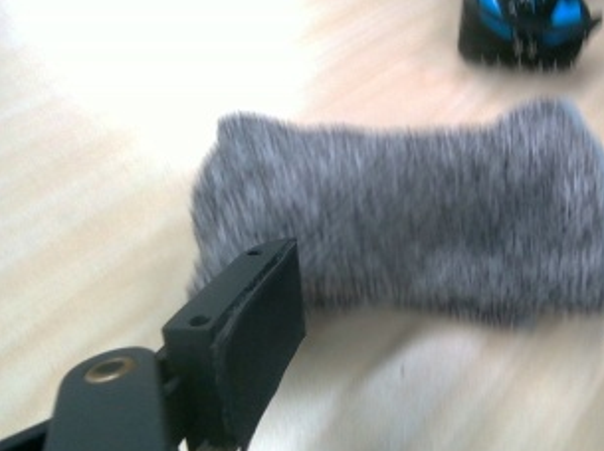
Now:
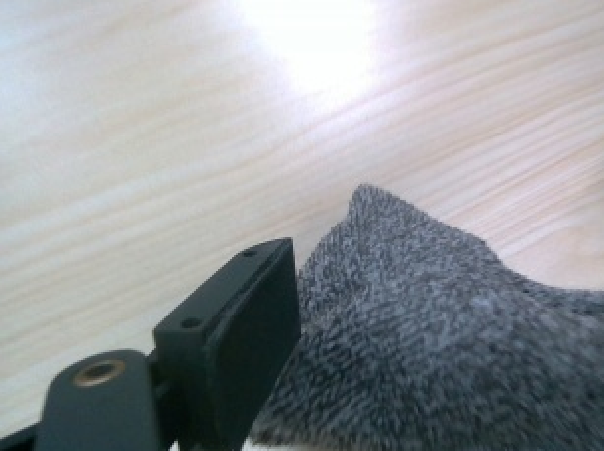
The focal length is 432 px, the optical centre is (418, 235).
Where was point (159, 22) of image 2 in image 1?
out of view
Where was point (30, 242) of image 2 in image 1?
out of view
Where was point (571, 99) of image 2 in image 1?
out of view
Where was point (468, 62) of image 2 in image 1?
out of view
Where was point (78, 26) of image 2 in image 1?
out of view
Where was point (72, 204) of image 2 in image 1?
out of view
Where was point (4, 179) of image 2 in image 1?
out of view
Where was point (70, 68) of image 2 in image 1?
out of view
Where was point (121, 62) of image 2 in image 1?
out of view
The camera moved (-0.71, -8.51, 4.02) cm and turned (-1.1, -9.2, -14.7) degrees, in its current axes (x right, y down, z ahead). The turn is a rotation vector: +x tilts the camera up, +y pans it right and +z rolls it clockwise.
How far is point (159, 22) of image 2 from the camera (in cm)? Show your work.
Same point in image 1: out of view, so can't triangulate
Estimated depth: about 23.8 cm
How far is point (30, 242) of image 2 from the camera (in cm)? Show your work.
Same point in image 1: out of view, so can't triangulate
Estimated depth: about 16.7 cm
